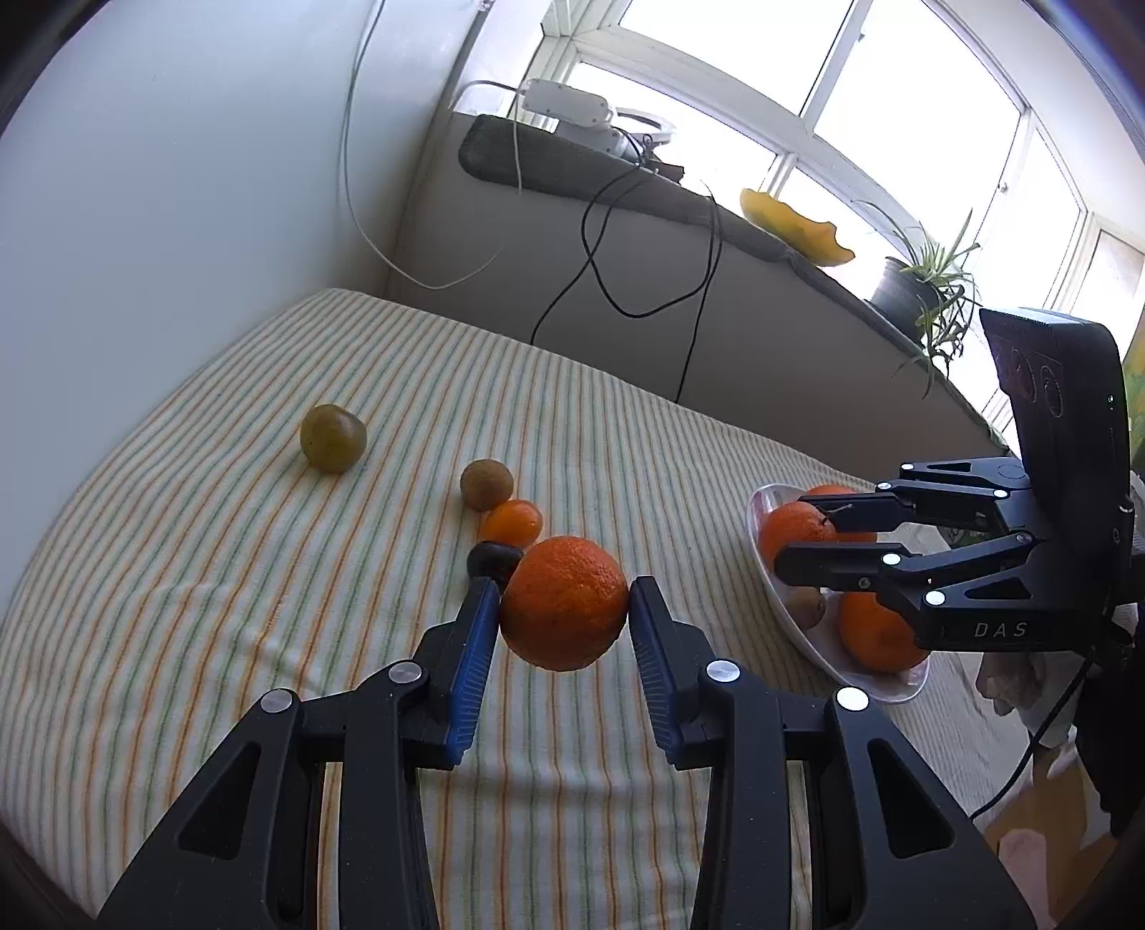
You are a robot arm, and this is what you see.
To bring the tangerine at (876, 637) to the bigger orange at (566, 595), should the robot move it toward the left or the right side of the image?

left

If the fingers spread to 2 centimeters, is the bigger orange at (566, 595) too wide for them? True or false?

true

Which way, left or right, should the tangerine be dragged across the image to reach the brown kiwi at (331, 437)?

left

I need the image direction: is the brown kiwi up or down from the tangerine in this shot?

up

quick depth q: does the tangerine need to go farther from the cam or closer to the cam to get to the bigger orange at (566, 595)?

closer

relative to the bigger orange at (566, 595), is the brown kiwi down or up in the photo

up

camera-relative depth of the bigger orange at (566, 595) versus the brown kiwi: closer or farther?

closer

